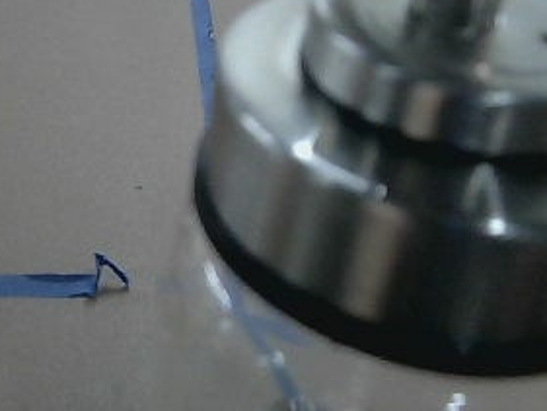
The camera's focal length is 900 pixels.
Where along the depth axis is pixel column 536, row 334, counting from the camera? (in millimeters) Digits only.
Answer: 106
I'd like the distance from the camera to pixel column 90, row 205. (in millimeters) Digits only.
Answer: 326
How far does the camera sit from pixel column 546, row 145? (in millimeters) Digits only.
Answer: 96
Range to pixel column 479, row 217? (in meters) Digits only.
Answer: 0.095
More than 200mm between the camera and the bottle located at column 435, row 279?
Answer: No
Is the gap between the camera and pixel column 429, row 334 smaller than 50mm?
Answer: No
